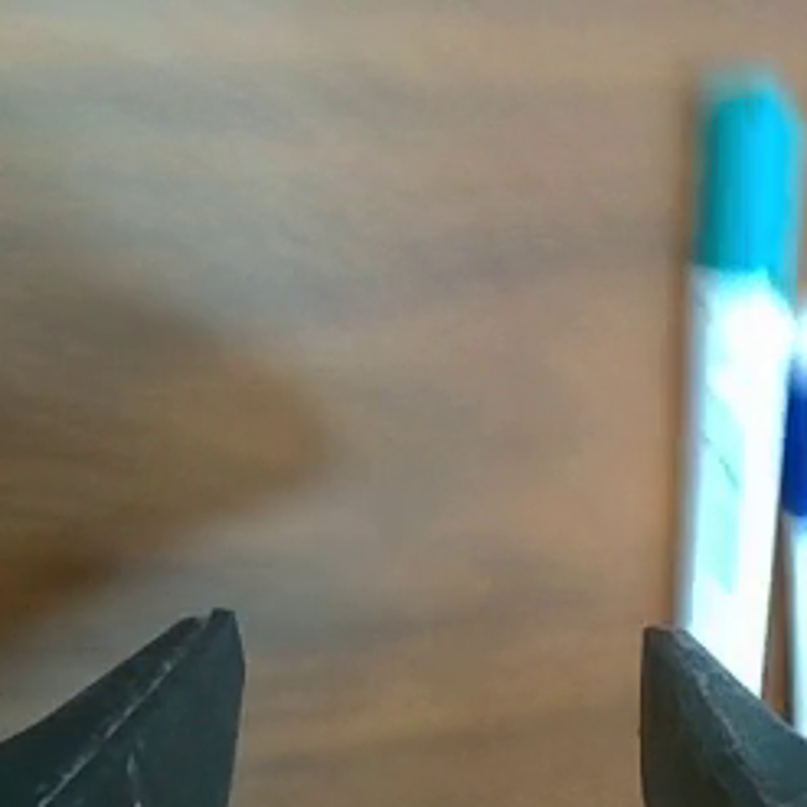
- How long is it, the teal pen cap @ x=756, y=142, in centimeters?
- approx. 3.1 cm
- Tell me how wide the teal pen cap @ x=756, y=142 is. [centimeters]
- approx. 1.6 cm
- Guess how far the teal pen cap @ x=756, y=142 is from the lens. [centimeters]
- approx. 19.2 cm
